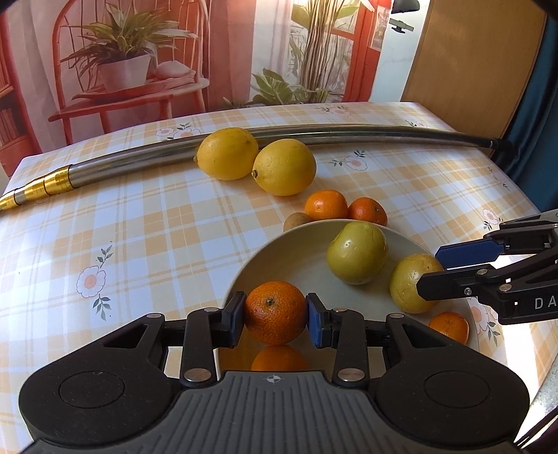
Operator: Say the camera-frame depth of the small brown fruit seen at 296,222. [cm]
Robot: 21.5 centimeters.
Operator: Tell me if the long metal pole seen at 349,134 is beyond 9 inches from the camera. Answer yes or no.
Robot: Yes.
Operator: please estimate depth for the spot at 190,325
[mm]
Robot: 90 millimeters.
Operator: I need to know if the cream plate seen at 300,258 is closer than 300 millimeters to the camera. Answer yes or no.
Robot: Yes.
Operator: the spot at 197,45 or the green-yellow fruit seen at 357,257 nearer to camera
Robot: The green-yellow fruit seen at 357,257.
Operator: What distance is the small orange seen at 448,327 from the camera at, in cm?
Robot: 15.2 centimeters.
